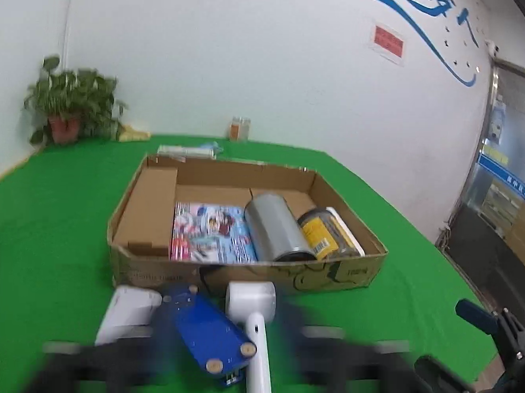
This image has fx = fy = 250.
Q: Measure the width of the grey can from the image. Reply in plain English.
A: Width-wise, the grey can comes in at 0.076 meters.
Q: How far is the shallow cardboard box at column 141, row 224 from where the picture was taken? Reply in plain English.
A: From where the picture was taken, the shallow cardboard box at column 141, row 224 is about 0.351 meters away.
Q: distance from the grey can at column 277, row 237 to the shallow cardboard box at column 141, row 224? Reply in plain English.
A: The straight-line distance between the grey can at column 277, row 237 and the shallow cardboard box at column 141, row 224 is 0.201 meters.
Q: How far from the camera would you say the grey can is? Reply in plain English.
A: The depth at the grey can is 0.347 meters.
